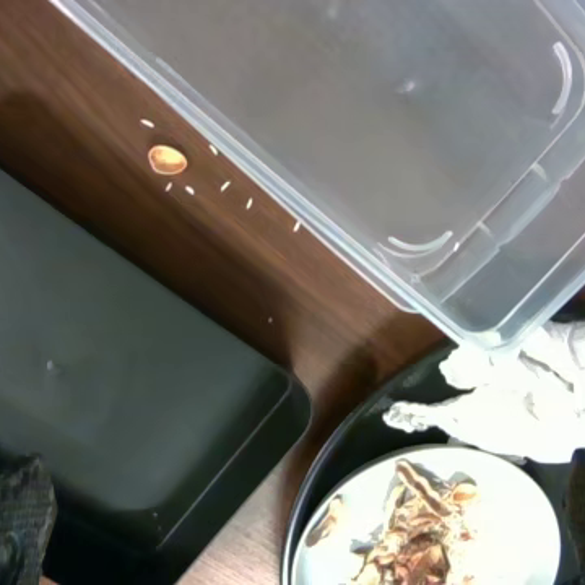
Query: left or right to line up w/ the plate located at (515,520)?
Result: Right.
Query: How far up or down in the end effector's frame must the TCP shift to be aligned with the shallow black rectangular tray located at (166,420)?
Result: 14.7 centimeters down.
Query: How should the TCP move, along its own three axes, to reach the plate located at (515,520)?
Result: 14.0 centimeters right, then 22.9 centimeters down, then 18.6 centimeters forward.
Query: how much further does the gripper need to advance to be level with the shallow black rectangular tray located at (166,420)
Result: 19.4 centimeters.
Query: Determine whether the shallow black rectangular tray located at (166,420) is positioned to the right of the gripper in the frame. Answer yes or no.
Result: No.
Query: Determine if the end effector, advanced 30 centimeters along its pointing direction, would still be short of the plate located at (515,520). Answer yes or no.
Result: No.
